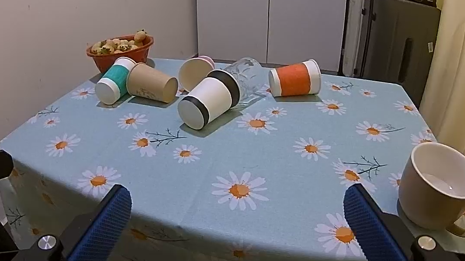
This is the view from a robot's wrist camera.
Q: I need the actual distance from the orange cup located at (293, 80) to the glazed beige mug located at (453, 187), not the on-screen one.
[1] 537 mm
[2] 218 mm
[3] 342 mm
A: [3] 342 mm
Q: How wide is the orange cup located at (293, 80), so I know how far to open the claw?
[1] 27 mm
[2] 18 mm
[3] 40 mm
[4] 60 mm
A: [4] 60 mm
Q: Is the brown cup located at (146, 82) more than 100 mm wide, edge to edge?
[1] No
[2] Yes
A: [1] No
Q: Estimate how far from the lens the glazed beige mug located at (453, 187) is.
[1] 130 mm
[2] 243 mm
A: [2] 243 mm
